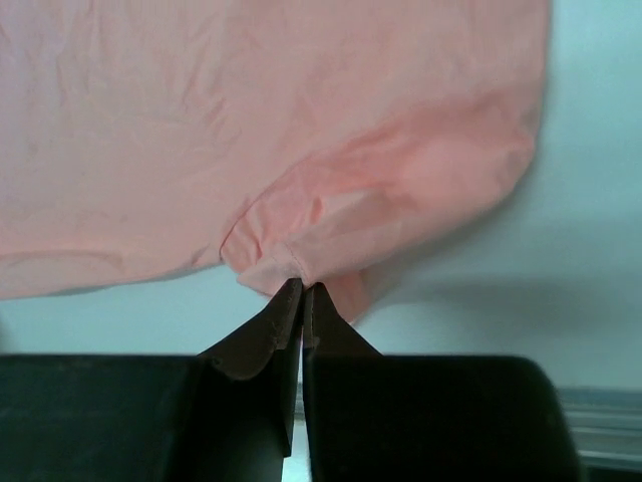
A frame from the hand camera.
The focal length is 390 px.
Q1. Tell me if the point at (287, 81) is farther away than the point at (623, 271). True or false?
A1. true

Q2. Is the point at (599, 108) less than 8.6 centimeters from the camera? True or false?
A2. false

Q3. What's the range from the camera to the point at (560, 358), in centimeters? Just the number.
A3. 22.1

Q4. what depth is the point at (573, 279) at
(in centimeters) Just the number.
A4. 20.4

Q5. Of the two, the point at (516, 92) and the point at (271, 73), which is closest to the camera?
A5. point at (516, 92)

